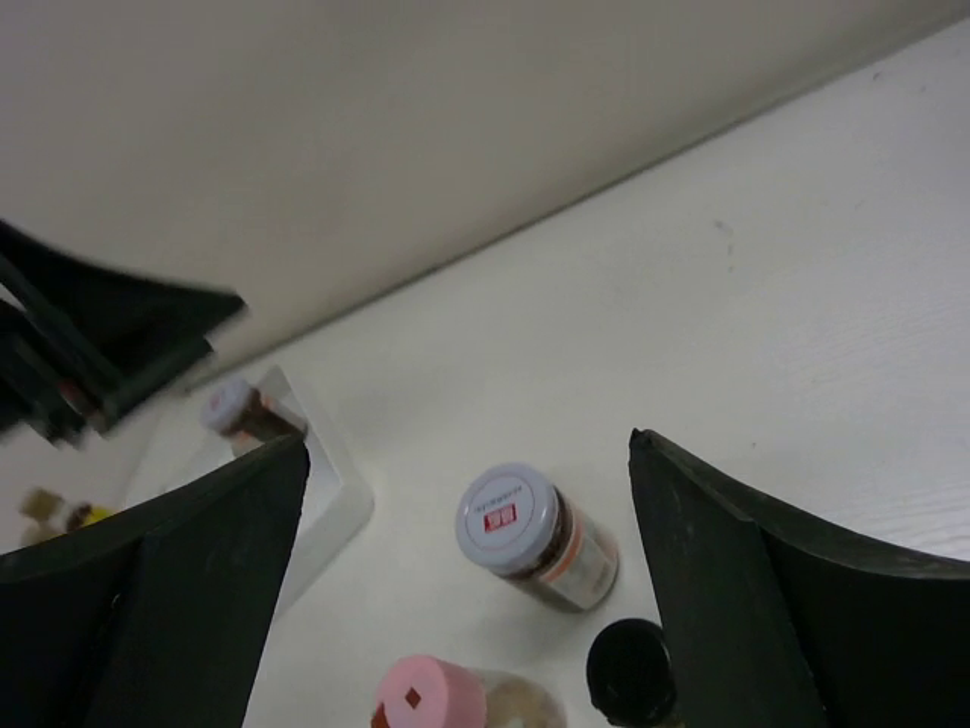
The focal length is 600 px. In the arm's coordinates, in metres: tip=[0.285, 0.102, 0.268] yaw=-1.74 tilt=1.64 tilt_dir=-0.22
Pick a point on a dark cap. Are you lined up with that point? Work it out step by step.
Dark cap: at (632, 668)
Where the gripper would land, going straight down: (756, 697)
Gap right in the image ≈ -0.022 m
Gap up in the image ≈ -0.009 m, after correcting for the viewing angle (in raw pixels, the point is above the landing spot)
Image right, in the arm's axes = (cos(yaw), sin(yaw)) = (cos(-1.74), sin(-1.74)) = (-0.168, -0.986)
Image up, in the arm's axes = (-sin(yaw), cos(yaw)) = (0.986, -0.168)
Move = gap right * image right + gap up * image up = -0.022 * (-0.168, -0.986) + (-0.009) * (0.986, -0.168) = (-0.005, 0.023) m
Target = tip + move = (0.285, 0.102) + (-0.005, 0.023) = (0.280, 0.125) m
Distance to move = sqrt((-0.005)^2 + 0.023^2) = 0.024 m
Lined up (within 0.02 m)? 0.024 >= 0.02, so no
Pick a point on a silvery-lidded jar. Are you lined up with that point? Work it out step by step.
Silvery-lidded jar: at (531, 534)
Where the gripper would land, going straight down: (756, 697)
Gap right in the image ≈ -0.067 m
Gap up in the image ≈ 0.067 m
Image right, in the arm's axes = (cos(yaw), sin(yaw)) = (cos(-1.74), sin(-1.74)) = (-0.168, -0.986)
Image up, in the arm's axes = (-sin(yaw), cos(yaw)) = (0.986, -0.168)
Move = gap right * image right + gap up * image up = -0.067 * (-0.168, -0.986) + 0.067 * (0.986, -0.168) = (0.077, 0.055) m
Target = tip + move = (0.285, 0.102) + (0.077, 0.055) = (0.362, 0.157) m
Distance to move = sqrt(0.077^2 + 0.055^2) = 0.095 m
Lined up (within 0.02 m)? 0.095 >= 0.02, so no
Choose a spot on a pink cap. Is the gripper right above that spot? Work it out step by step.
Pink cap: at (432, 695)
Where the gripper would land, going straight down: (756, 697)
Gap right in the image ≈ -0.119 m
Gap up in the image ≈ -0.003 m
Image right, in the arm's axes = (cos(yaw), sin(yaw)) = (cos(-1.74), sin(-1.74)) = (-0.168, -0.986)
Image up, in the arm's axes = (-sin(yaw), cos(yaw)) = (0.986, -0.168)
Move = gap right * image right + gap up * image up = -0.119 * (-0.168, -0.986) + (-0.003) * (0.986, -0.168) = (0.017, 0.118) m
Target = tip + move = (0.285, 0.102) + (0.017, 0.118) = (0.302, 0.220) m
Distance to move = sqrt(0.017^2 + 0.118^2) = 0.119 m
Lined up (within 0.02 m)? 0.119 >= 0.02, so no
